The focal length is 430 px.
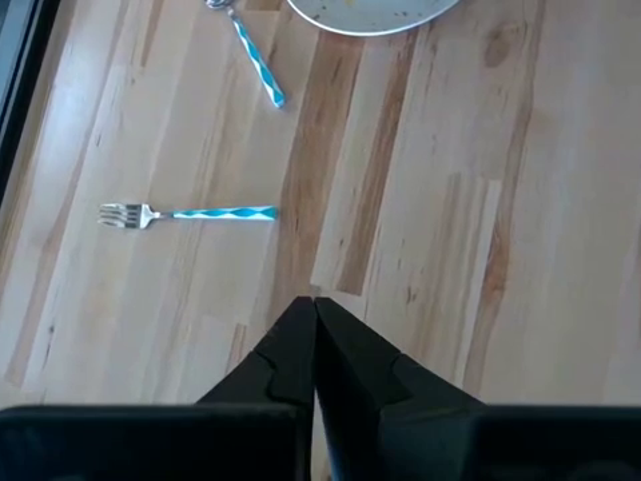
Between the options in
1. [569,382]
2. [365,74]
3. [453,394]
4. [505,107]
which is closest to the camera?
[453,394]

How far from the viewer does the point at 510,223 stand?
0.349 meters

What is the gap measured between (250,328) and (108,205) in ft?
0.643

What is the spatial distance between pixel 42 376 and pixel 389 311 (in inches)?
13.74

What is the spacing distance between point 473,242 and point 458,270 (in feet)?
0.082

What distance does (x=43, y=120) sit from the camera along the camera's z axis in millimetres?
454

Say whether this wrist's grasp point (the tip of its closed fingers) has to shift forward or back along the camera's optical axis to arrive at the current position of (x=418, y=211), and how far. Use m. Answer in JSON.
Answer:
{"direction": "forward", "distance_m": 0.253}

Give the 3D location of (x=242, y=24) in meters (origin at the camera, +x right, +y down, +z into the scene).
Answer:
(-0.077, -0.212, 0.419)

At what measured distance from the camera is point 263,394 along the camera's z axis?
59 mm

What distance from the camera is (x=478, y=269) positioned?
1.143 feet

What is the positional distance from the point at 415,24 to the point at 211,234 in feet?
0.838

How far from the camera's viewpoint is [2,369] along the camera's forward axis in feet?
1.373

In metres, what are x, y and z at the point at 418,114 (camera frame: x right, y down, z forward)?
(0.082, -0.107, 0.375)

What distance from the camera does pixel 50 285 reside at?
1.384 ft

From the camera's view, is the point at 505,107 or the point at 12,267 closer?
the point at 505,107

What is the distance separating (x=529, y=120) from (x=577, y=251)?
0.354 feet

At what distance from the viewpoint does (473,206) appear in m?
0.356

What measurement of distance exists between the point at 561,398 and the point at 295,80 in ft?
1.104

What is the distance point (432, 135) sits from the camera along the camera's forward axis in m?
0.370

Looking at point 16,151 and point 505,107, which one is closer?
point 505,107

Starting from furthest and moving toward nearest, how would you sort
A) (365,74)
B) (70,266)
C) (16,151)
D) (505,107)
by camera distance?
(16,151) > (70,266) > (365,74) > (505,107)

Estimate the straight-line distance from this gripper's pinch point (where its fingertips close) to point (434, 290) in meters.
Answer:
0.259

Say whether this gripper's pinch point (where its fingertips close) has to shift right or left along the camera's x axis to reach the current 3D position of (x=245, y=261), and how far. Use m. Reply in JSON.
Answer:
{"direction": "left", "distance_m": 0.069}

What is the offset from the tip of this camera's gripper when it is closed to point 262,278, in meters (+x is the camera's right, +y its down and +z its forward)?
(-0.052, 0.014, 0.270)

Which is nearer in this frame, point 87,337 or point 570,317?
point 570,317

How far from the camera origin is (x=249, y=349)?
1.224 feet

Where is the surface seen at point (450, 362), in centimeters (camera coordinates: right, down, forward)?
(9.9, 9.4, 34.2)
